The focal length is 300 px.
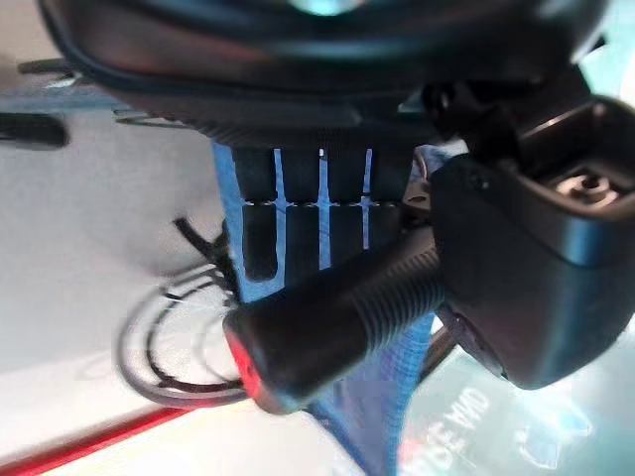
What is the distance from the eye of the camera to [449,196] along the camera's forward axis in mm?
70

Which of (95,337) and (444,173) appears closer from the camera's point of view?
(444,173)

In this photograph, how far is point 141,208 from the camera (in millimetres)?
742

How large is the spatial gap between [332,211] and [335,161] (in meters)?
0.025

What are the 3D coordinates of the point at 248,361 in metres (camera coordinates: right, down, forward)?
(-0.024, 0.032, 0.087)

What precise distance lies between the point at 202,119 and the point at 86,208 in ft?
2.585

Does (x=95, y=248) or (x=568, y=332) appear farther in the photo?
(x=95, y=248)

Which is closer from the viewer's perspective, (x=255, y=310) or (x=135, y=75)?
(x=135, y=75)

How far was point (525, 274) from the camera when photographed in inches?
2.37

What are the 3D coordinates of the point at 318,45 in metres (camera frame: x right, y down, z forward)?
(-0.002, -0.032, 0.048)

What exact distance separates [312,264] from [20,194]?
0.761 meters

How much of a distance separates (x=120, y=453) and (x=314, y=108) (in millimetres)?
1196

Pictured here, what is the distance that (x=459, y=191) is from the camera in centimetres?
6.6

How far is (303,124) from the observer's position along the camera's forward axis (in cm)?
6.9

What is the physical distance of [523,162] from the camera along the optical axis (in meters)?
0.056

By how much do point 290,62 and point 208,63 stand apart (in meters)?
0.014

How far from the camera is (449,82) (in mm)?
56

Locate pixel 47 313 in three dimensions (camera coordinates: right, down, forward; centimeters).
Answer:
(-64.4, 14.8, 67.8)

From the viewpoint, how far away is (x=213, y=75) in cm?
5.5

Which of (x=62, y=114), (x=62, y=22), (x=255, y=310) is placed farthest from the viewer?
(x=62, y=114)

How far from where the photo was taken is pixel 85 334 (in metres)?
0.749

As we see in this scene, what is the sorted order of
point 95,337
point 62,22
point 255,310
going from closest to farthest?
1. point 62,22
2. point 255,310
3. point 95,337
